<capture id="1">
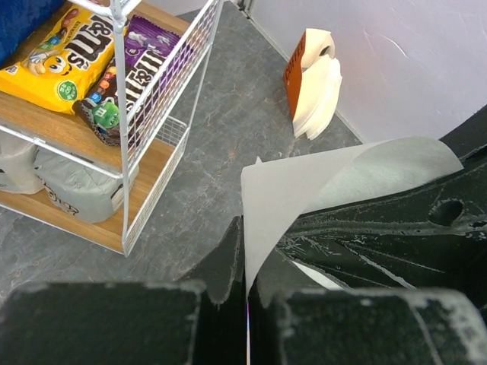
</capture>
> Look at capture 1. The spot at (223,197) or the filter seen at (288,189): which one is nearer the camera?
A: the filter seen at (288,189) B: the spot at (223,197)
A
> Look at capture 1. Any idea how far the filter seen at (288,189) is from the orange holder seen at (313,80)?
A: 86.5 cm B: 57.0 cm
B
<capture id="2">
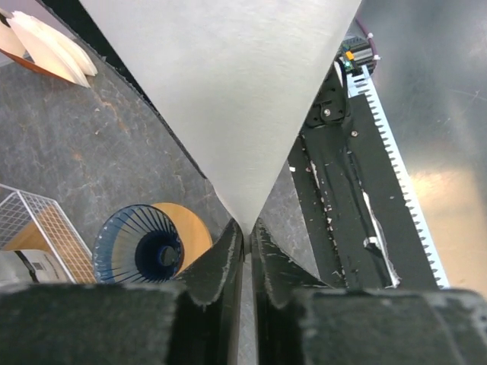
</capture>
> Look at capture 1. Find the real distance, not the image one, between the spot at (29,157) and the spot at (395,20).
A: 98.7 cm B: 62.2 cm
B
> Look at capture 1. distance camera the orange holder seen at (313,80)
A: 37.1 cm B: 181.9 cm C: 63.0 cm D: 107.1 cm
C
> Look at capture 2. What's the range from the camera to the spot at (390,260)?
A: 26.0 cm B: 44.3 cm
B
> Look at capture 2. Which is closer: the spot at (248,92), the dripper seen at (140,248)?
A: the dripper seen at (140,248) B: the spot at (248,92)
B
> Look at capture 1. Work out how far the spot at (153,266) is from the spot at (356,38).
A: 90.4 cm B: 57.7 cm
B
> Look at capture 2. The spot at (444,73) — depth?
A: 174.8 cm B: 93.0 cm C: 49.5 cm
C
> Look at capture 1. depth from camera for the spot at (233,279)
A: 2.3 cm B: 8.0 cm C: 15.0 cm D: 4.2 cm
B
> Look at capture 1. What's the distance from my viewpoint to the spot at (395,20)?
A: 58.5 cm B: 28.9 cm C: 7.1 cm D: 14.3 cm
A
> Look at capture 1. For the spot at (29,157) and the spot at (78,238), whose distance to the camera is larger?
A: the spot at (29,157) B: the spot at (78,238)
B
